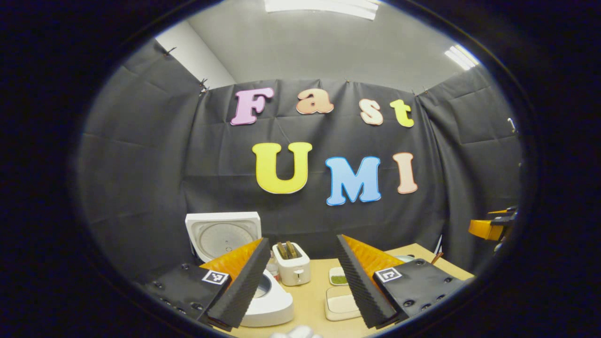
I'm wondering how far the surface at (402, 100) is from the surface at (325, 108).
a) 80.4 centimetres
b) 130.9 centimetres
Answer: a
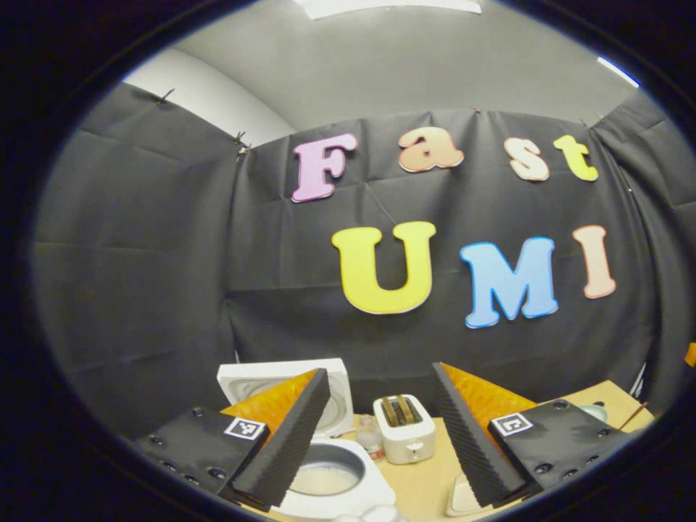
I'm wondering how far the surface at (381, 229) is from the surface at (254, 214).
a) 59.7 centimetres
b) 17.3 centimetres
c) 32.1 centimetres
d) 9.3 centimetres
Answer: a
